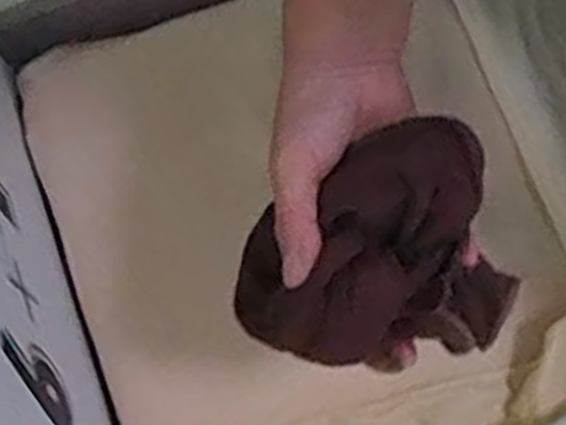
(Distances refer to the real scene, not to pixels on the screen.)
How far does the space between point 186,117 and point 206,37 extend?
77mm

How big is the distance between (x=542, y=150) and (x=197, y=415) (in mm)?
318

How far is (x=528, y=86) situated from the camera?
0.69 metres

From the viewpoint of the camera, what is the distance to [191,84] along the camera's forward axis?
0.66 m

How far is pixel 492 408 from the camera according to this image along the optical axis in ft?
2.01

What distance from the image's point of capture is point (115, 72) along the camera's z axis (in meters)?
0.69

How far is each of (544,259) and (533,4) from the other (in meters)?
0.19

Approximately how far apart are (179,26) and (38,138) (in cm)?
14.2

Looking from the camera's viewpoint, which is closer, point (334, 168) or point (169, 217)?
point (334, 168)

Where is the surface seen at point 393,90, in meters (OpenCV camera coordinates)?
(0.052, -0.058, 0.440)

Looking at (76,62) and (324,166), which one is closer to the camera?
(324,166)

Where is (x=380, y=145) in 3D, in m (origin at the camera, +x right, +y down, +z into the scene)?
(0.045, -0.031, 0.427)

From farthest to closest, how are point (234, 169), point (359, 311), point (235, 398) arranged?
point (234, 169)
point (235, 398)
point (359, 311)

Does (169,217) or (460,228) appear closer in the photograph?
(460,228)

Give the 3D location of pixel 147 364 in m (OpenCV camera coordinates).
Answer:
(-0.094, 0.104, 0.623)

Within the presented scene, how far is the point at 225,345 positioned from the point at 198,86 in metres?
0.19

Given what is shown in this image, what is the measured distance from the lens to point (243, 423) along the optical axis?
59.0cm

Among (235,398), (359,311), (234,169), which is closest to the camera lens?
(359,311)

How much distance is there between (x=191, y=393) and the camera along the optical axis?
606 mm

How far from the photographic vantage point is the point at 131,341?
0.64 meters

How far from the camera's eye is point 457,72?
2.262 feet

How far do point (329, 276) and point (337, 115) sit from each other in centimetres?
7.7

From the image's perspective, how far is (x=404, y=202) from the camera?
0.41 m
